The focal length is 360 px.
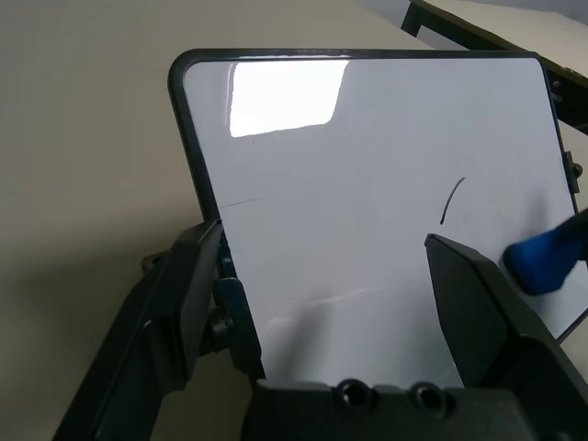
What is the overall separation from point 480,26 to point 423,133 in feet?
2.71

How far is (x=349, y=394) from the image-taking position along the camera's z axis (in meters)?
0.06

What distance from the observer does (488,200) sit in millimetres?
200

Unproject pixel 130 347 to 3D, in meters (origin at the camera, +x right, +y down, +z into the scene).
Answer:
(-0.031, 0.024, 0.069)

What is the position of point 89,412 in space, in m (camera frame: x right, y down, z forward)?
(-0.033, 0.031, 0.058)

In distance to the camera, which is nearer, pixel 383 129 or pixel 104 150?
pixel 383 129

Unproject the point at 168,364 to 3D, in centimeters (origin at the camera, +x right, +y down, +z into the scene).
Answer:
(-2.8, 3.1, 8.1)

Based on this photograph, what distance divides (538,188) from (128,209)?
0.27m

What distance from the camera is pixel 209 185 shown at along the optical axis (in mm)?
120

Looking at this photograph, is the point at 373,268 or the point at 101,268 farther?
the point at 101,268

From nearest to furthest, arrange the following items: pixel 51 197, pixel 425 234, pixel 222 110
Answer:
1. pixel 222 110
2. pixel 425 234
3. pixel 51 197

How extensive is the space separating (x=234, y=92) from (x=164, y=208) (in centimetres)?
14.6

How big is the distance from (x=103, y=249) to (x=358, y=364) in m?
0.17

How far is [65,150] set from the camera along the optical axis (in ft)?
0.86

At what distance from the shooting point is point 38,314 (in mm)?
188

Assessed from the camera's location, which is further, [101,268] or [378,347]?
[101,268]

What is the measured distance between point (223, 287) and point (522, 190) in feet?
0.65

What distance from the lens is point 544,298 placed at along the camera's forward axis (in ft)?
0.71

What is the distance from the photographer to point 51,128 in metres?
0.28

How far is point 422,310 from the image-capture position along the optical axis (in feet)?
0.54

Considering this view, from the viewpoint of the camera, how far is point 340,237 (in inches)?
5.68

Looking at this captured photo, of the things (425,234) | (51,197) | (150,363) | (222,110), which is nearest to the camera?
(150,363)

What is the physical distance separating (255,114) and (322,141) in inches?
1.15
